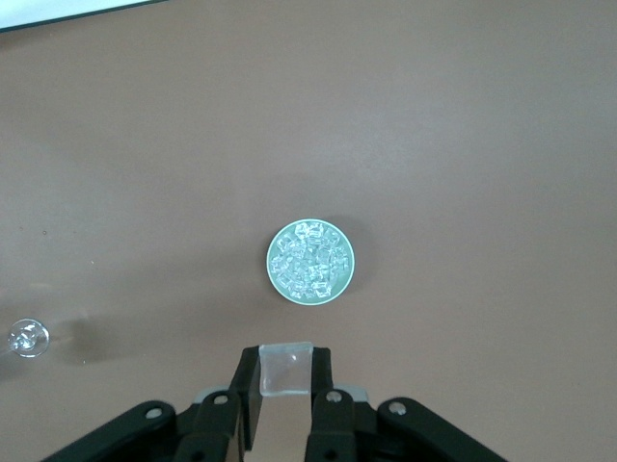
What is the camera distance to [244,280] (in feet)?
2.060

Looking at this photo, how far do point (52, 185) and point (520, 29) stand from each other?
2.614 ft

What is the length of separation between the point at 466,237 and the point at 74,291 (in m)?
0.669

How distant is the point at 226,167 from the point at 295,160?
0.114 metres

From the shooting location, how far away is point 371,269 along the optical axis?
0.622 m

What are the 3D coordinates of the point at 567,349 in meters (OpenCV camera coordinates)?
(0.438, 0.200, 0.630)

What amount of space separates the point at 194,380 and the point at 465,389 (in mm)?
471

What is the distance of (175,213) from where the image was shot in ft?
2.029

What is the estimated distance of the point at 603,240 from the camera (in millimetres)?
609

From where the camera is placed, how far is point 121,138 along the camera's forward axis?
1.992 ft

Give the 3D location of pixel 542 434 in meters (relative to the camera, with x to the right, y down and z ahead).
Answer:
(0.406, 0.354, 0.647)

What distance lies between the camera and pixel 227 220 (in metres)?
0.618

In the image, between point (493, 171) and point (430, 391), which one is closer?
point (493, 171)

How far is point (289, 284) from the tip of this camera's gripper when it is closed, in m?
0.425

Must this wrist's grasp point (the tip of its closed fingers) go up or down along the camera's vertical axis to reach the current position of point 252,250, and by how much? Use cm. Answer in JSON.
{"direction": "up", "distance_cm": 2.9}

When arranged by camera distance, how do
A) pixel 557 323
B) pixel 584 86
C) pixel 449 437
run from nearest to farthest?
pixel 449 437
pixel 584 86
pixel 557 323

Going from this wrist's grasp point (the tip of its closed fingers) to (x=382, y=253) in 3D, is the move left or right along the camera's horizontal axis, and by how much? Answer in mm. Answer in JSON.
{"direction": "right", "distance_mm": 129}

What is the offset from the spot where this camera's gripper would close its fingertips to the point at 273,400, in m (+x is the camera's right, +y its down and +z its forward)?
(-0.054, 0.234, 0.484)

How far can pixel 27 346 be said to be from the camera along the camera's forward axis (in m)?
0.641

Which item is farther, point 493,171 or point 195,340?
point 195,340

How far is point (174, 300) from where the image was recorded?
0.634 metres

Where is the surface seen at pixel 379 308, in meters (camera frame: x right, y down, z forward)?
(0.116, 0.128, 0.628)

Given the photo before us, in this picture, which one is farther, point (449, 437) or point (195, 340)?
point (195, 340)

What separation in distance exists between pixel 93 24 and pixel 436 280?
2.274 ft

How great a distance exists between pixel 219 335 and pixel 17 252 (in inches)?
14.65

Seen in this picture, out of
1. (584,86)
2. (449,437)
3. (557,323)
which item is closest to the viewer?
(449,437)

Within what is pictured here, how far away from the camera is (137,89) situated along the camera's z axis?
0.599m
